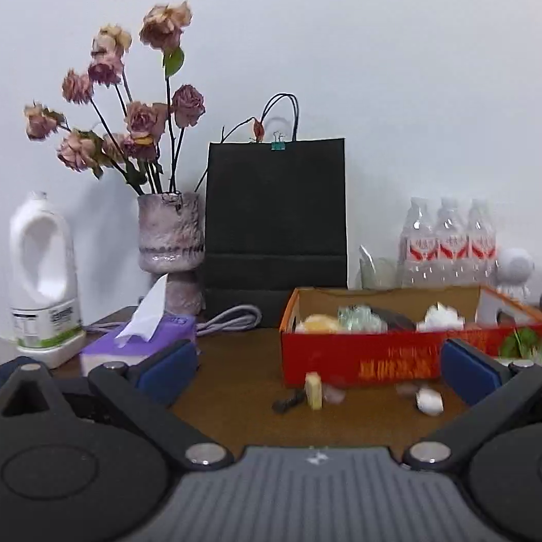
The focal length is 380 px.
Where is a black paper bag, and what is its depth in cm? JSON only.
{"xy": [276, 203], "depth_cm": 65.6}
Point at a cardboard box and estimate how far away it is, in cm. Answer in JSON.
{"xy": [348, 358], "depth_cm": 41.3}
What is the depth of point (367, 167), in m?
0.746
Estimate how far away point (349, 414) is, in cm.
36.3
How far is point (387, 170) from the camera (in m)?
0.744
